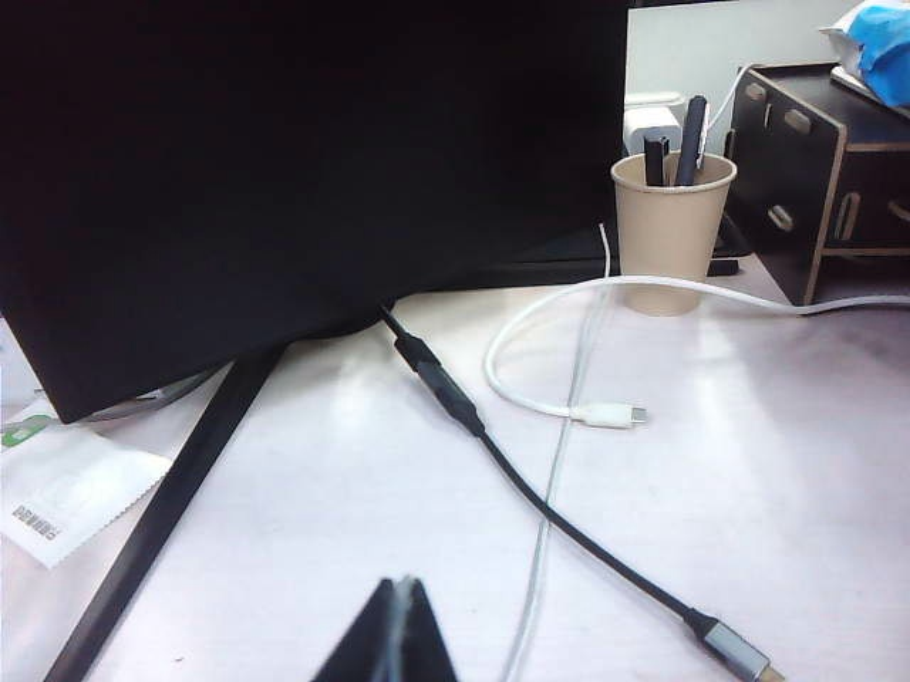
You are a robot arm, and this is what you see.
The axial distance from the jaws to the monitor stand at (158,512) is 17 cm.
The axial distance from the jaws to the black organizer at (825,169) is 32 cm.
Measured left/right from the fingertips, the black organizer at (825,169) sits 22 cm right.
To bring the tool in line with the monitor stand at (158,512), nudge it left.
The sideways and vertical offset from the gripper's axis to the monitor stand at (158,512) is 14 cm left and 15 cm down.
